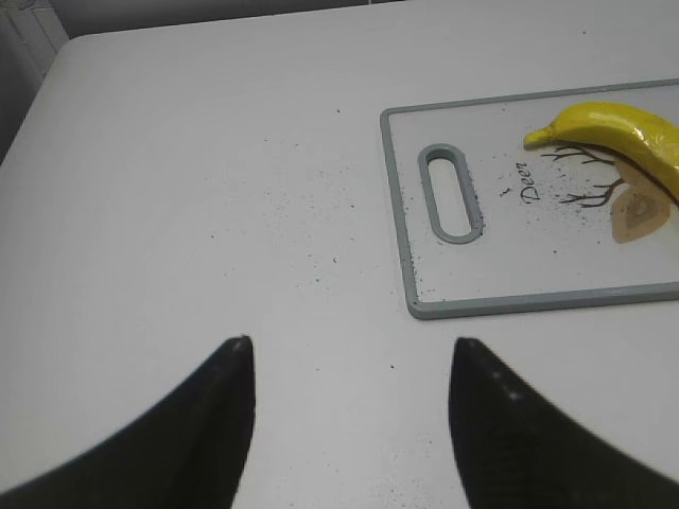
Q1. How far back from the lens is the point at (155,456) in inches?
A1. 2.9 in

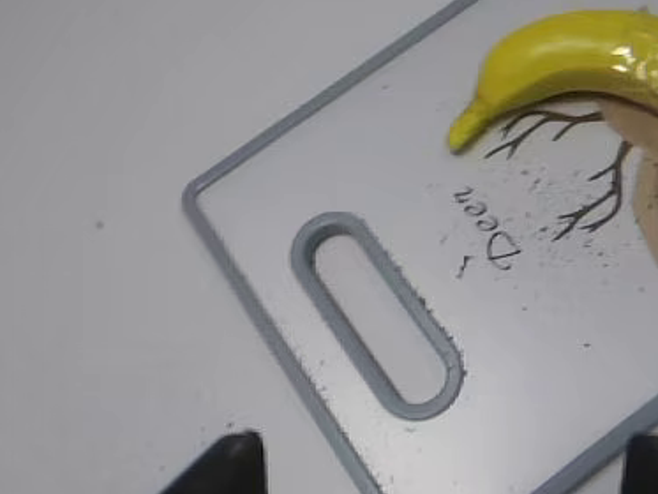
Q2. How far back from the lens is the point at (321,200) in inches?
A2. 16.6 in

